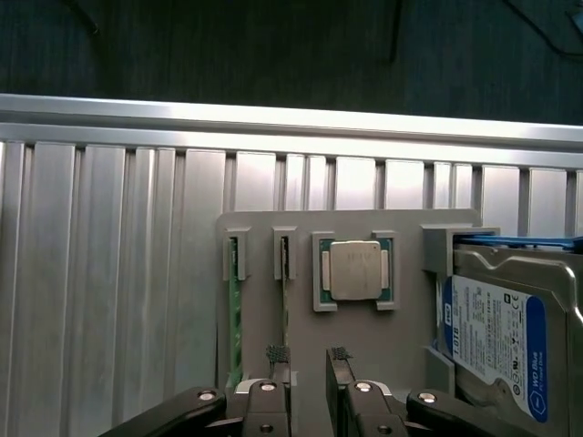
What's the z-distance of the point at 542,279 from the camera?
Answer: 16.4 cm.
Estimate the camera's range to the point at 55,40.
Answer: 111.8 cm.
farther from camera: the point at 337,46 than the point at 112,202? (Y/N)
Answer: Y.
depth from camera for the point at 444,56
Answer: 118.3 cm.
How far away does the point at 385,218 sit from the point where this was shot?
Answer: 28.2 cm.
